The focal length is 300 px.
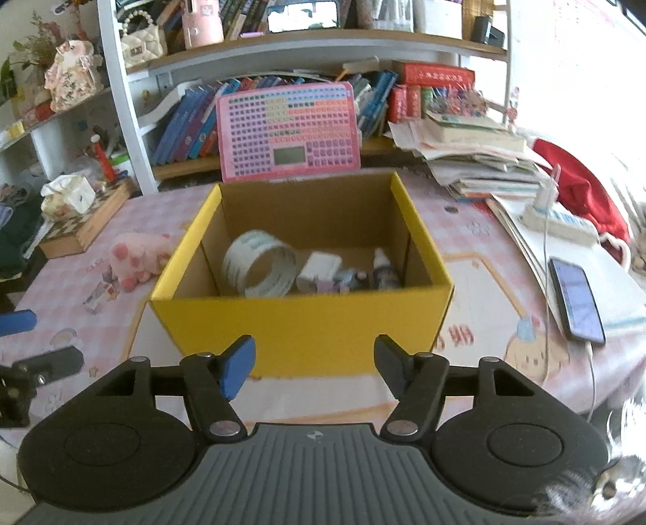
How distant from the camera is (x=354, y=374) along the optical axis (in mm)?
284

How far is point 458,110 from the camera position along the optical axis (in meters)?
0.630

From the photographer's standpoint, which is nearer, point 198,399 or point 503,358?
point 198,399

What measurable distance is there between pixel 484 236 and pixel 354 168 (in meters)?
0.335

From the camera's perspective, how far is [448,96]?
0.648m

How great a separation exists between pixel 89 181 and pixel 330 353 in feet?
2.476

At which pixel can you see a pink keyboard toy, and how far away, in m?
(287, 133), 0.631 m

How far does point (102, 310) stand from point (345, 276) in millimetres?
364

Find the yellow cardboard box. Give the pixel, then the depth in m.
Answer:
(303, 327), 0.232 m

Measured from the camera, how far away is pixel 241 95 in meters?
0.599

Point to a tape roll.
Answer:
[261, 268]

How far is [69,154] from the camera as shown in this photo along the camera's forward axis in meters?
0.748

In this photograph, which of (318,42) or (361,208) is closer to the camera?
(361,208)

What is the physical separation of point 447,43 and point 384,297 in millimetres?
652

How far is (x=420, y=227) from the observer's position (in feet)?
0.896

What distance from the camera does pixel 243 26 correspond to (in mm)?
518

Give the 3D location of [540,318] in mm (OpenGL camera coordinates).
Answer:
(299, -64, -309)

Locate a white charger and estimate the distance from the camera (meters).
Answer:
[319, 266], 0.372 meters

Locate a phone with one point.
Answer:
(575, 299)

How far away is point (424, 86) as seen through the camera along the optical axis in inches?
26.15

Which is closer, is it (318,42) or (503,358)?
(503,358)

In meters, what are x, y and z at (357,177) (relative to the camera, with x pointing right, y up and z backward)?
(0.057, 0.117, -0.372)

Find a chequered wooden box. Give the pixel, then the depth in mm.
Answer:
(87, 218), 522 mm
